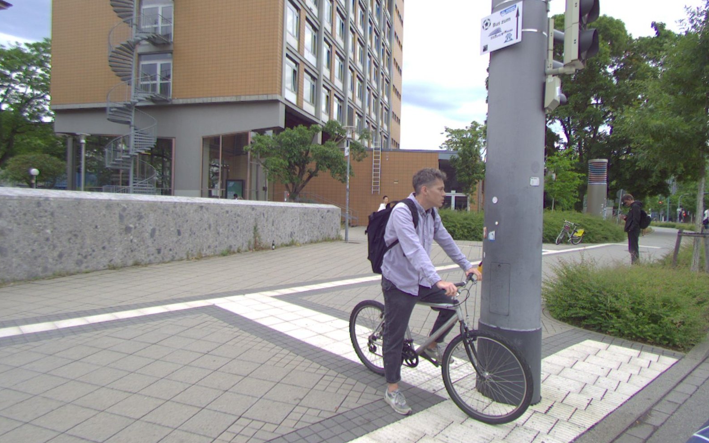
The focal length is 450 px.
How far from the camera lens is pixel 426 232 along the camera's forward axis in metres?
3.36

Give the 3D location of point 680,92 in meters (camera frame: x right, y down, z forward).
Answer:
(7.58, -2.89, 10.41)

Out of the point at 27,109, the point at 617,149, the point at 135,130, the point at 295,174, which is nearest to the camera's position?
the point at 295,174

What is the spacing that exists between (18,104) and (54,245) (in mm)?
51149

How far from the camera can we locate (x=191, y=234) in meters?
10.1

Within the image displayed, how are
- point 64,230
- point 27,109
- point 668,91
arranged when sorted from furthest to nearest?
1. point 27,109
2. point 668,91
3. point 64,230

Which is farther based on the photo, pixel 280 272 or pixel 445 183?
pixel 280 272

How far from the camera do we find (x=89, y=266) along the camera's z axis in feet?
25.9

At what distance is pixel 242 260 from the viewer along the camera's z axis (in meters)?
10.0

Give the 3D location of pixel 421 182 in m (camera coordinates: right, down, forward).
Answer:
(0.48, -0.27, 3.26)

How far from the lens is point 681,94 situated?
34.1 feet

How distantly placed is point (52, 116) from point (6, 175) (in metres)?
5.19

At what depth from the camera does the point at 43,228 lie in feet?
23.5

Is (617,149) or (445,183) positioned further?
(617,149)

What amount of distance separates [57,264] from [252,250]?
5.16 metres

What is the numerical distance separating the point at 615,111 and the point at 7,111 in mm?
65092

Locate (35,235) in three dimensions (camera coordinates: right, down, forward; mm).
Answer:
(-5083, 216, 7044)

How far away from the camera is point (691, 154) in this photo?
31.2 ft

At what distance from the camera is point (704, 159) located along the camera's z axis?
30.2ft

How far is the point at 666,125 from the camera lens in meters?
8.84

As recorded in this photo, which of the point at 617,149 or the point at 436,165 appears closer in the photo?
the point at 436,165

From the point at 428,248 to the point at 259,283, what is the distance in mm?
4720

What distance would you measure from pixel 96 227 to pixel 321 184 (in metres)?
22.6
